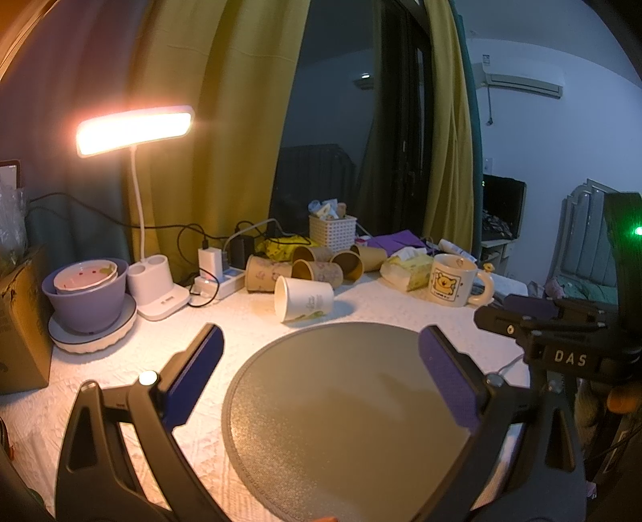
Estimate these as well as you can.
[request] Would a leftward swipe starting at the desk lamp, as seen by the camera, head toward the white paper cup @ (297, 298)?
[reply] No
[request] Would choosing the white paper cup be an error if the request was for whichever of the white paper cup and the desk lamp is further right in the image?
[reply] No
